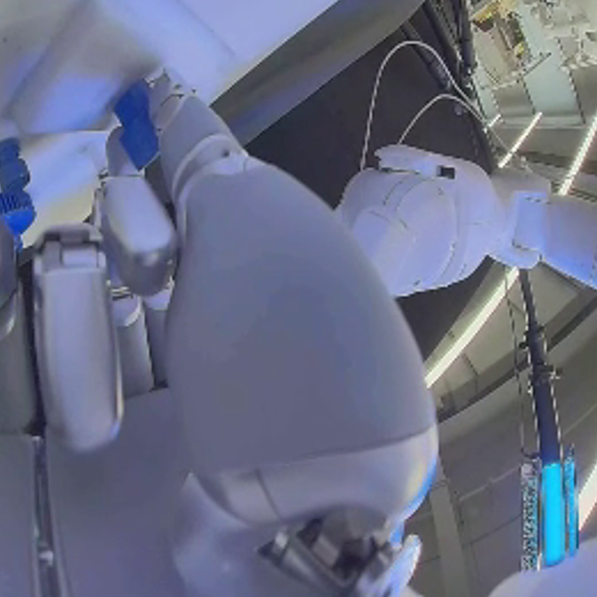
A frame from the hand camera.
Q1. What's the distance from my viewpoint to the spot at pixel [141, 113]? Use cm. Digits only.
A1. 10.1

Q2. please estimate depth for the spot at pixel [113, 83]
Use cm. Digits only.
A2. 9.1

Q3. What's the camera depth reading for the spot at pixel [198, 49]? Use cm. Digits only.
A3. 12.1

Q4. Which is closer to the camera if you compare the spot at pixel [40, 205] and the spot at pixel [455, 402]?
A4. spot at pixel [40, 205]

Q5. For this image, determine the depth of the spot at pixel [53, 97]. Use cm. Digits only.
A5. 7.0

Q6. From where this photo was taken, how far away is the spot at pixel [467, 393]? Use cm. Digits only.
A6. 312.3

